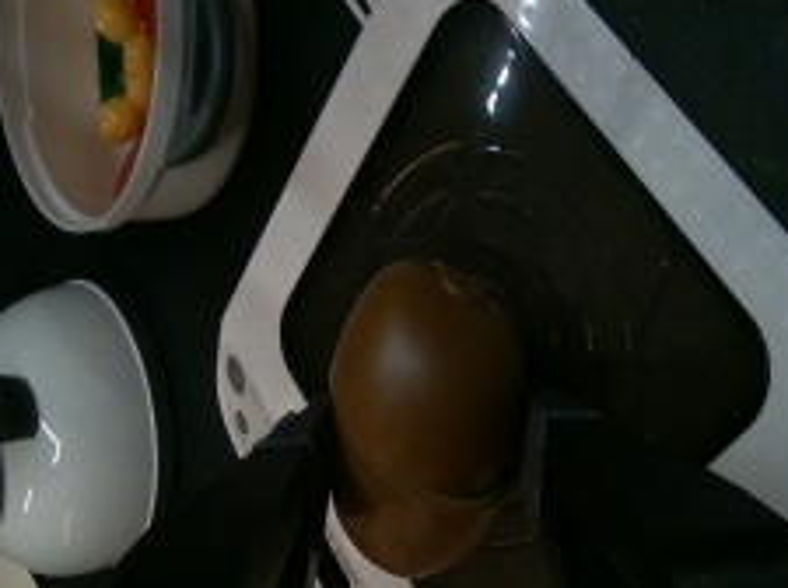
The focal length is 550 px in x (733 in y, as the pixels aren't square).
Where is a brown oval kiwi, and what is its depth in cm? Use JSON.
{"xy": [425, 411], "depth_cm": 11.5}
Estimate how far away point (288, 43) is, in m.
0.22
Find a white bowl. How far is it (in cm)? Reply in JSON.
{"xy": [50, 481], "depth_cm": 24.7}
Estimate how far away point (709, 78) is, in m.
0.15
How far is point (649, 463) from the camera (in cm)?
9.5
